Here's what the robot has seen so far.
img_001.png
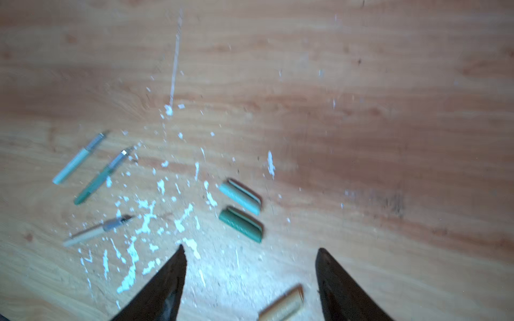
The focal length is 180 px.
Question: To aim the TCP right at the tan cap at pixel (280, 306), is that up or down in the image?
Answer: Down

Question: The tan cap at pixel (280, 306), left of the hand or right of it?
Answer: Right

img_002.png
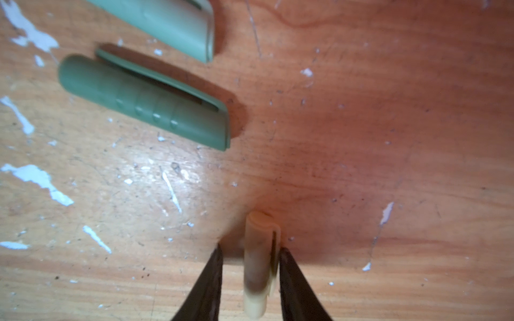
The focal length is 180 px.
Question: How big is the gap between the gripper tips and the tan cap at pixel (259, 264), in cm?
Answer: 0.9 cm

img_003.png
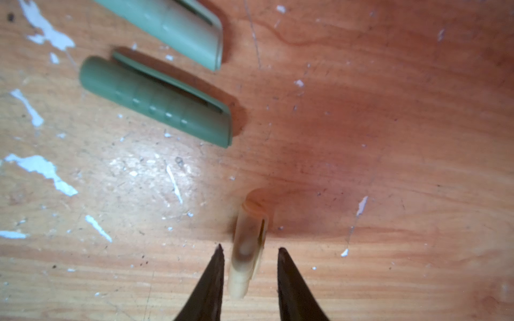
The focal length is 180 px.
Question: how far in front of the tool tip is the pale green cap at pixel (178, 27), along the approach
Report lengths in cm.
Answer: 1.2 cm

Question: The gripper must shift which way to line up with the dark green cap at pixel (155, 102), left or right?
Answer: Left

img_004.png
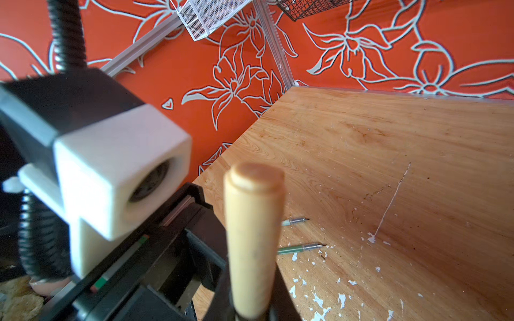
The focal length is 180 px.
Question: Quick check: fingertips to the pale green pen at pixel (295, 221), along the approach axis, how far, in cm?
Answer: 23.0 cm

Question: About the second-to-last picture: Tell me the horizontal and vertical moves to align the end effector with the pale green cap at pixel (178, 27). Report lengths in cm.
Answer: 2.4 cm left, 9.7 cm up

